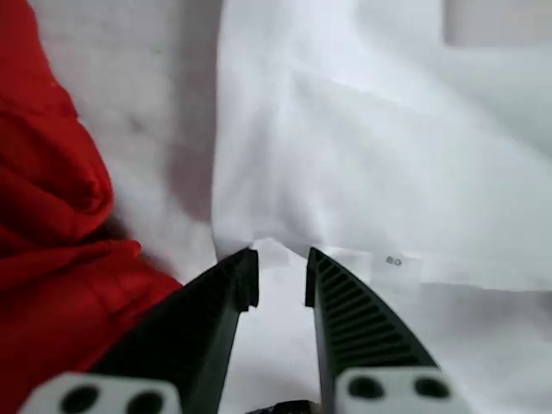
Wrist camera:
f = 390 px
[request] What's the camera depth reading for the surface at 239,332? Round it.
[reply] 19 centimeters.
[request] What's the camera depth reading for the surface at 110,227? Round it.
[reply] 14 centimeters.
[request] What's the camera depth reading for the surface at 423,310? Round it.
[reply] 19 centimeters.
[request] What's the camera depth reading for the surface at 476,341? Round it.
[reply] 21 centimeters.
